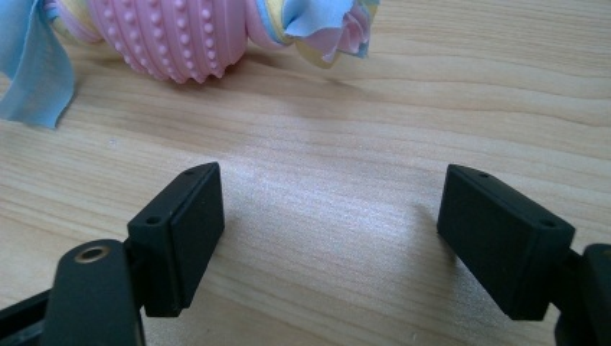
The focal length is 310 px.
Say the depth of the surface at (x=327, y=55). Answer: 4.1 inches
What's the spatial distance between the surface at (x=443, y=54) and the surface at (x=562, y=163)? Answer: 2.7 inches
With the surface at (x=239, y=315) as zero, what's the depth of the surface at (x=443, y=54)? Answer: 2.0 inches
